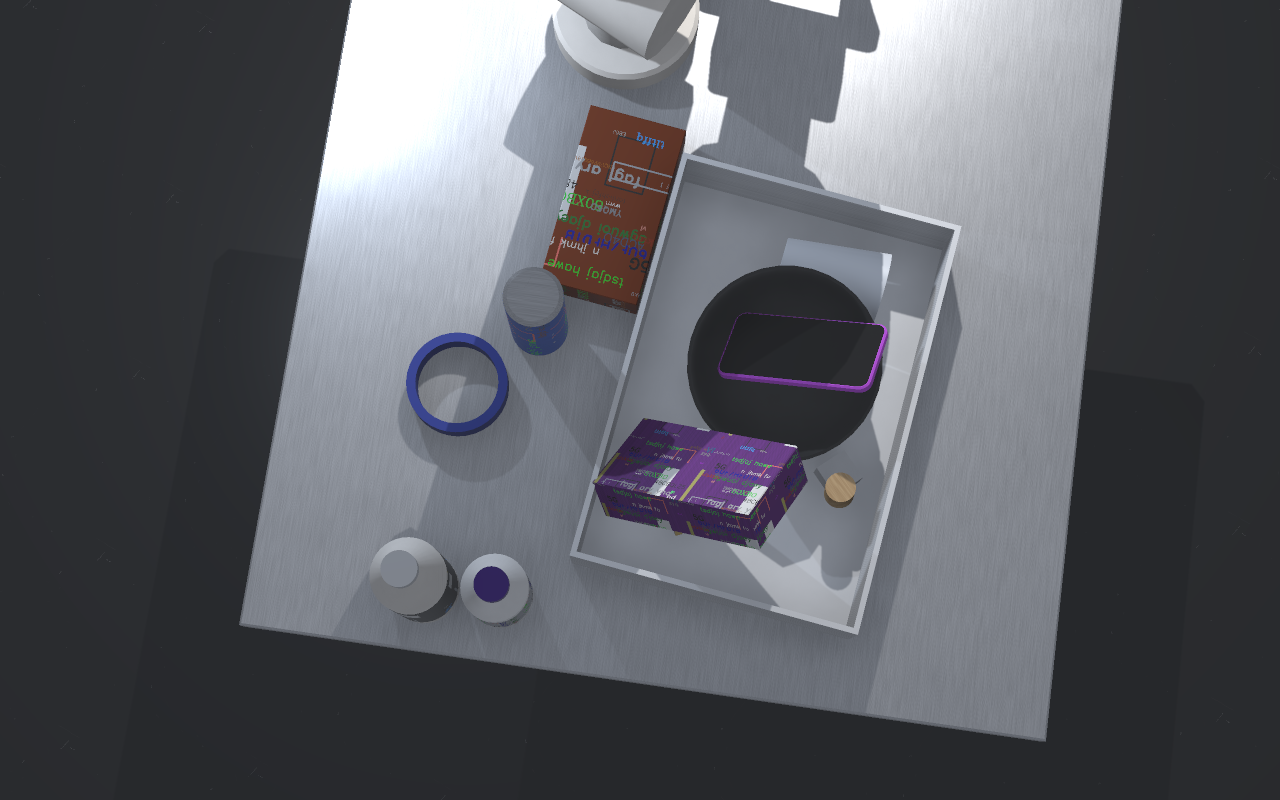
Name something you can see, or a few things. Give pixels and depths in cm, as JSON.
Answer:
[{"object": "bottle", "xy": [414, 580], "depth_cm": 155.5}, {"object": "box", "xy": [614, 208], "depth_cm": 176.9}]

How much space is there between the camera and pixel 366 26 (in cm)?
183.9

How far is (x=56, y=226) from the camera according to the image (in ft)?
8.627

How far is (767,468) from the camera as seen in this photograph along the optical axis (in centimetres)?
163.2

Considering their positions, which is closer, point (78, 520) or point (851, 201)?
point (851, 201)

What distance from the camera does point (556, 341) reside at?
174.6 centimetres

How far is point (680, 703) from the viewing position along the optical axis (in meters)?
2.521

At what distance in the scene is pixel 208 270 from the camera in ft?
8.596

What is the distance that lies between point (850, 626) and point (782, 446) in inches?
7.07

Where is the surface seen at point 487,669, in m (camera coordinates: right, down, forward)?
(-0.201, 0.355, 2.527)

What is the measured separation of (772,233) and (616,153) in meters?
0.165

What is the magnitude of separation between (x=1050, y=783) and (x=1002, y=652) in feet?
2.759

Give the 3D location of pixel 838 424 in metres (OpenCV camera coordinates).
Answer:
(0.180, 0.022, 1.742)

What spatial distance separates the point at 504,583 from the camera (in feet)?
5.304

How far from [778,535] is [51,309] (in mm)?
1286

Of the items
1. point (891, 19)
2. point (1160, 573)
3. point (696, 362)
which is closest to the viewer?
point (696, 362)

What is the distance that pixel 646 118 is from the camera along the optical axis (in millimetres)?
1824

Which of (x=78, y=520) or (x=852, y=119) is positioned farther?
(x=78, y=520)
